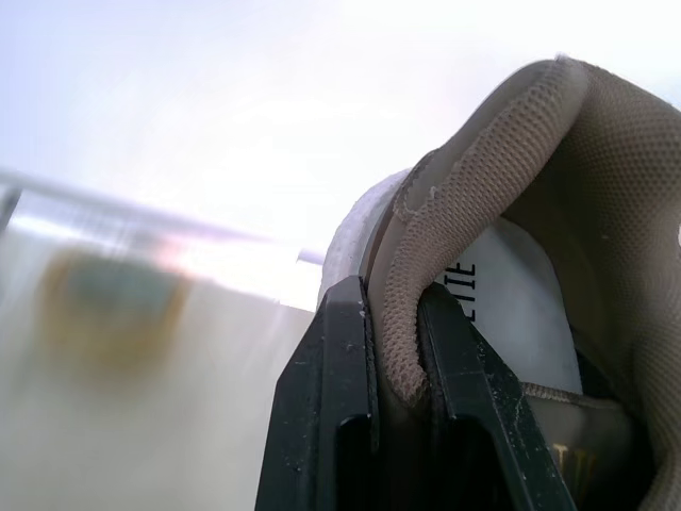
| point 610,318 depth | 103 millimetres |
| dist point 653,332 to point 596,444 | 27 millimetres |
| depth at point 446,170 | 70 millimetres |
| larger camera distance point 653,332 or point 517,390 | point 653,332 |
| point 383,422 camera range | 65 millimetres |
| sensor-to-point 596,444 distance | 90 millimetres |
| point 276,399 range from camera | 61 millimetres |
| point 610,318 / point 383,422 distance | 71 millimetres |
